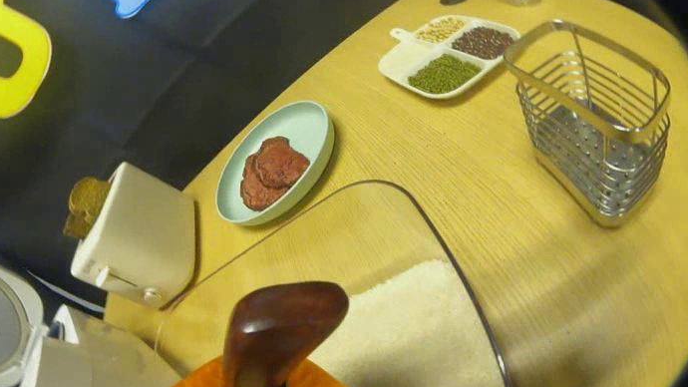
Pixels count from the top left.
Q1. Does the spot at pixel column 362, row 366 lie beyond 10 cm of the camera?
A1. yep

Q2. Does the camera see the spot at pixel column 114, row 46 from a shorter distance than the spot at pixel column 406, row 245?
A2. nope

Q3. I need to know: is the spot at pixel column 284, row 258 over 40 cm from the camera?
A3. nope

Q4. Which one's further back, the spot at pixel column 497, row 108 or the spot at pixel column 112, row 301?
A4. the spot at pixel column 112, row 301

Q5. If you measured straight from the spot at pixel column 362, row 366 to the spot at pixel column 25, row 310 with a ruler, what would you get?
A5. about 46.7 cm

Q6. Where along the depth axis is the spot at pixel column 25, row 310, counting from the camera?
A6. about 25.1 cm

